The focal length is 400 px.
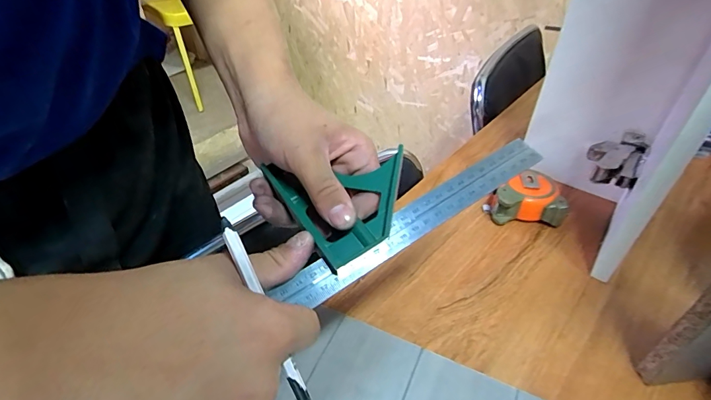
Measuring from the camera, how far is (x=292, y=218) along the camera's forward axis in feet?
0.92

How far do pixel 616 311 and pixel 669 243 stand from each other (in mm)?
154

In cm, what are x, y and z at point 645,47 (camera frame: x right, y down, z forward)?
(32.6, -17.2, 45.1)

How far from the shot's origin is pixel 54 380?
0.16 metres

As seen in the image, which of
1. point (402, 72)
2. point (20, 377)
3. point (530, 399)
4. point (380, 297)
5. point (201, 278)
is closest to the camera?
point (20, 377)

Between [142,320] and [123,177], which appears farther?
[123,177]

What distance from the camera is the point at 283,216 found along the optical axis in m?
0.28

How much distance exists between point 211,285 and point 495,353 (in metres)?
0.32

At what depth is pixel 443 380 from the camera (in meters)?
0.36

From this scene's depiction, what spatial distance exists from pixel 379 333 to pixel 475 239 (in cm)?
19.6

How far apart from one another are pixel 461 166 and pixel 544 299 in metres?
0.25

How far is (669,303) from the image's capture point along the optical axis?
0.46 meters

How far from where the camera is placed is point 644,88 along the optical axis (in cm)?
47.6

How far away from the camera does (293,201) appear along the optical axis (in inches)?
10.78

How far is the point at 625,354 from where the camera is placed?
1.339 ft

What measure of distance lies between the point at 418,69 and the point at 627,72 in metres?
0.99

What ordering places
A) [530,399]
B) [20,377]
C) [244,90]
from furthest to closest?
1. [530,399]
2. [244,90]
3. [20,377]

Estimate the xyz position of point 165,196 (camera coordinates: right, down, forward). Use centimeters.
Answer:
(-20.0, -0.4, 42.4)

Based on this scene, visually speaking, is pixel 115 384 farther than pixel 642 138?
No

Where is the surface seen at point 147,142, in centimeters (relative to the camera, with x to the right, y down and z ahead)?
(-20.0, -5.6, 38.6)

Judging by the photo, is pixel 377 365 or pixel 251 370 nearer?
pixel 251 370

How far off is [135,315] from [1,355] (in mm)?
45

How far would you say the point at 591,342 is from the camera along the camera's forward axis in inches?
16.42
